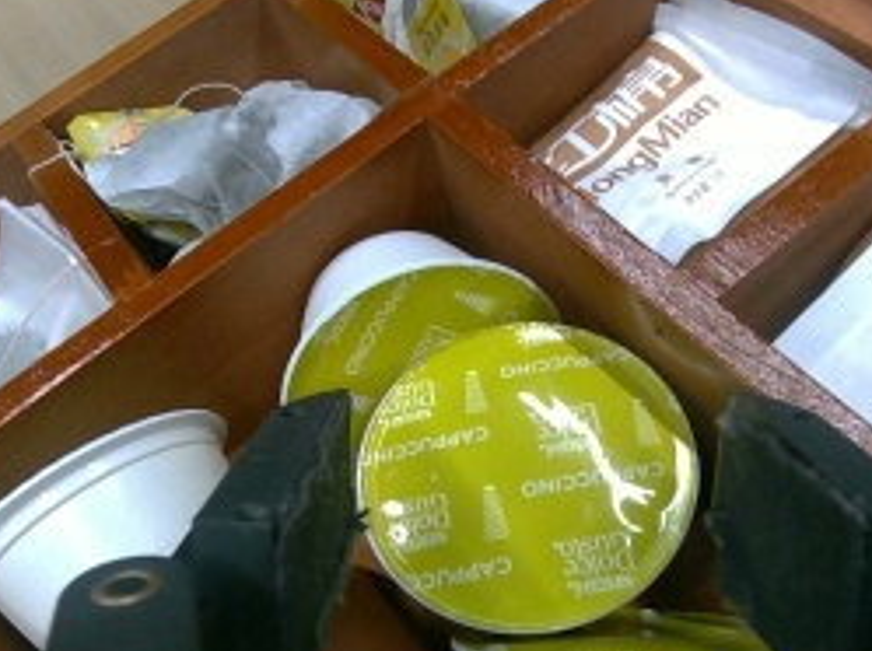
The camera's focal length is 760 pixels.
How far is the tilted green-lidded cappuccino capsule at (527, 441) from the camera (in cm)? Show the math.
Real size ≈ 4.7 cm
Edges: (527, 323), (527, 635)
Apparent size = 635 - 323 = 312 px
Distance from the camera = focal length × real size / apparent size = 760 × 4.7 / 312 = 11.4 cm
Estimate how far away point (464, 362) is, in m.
0.119
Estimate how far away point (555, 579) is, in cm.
10.5
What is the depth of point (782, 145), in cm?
13.8
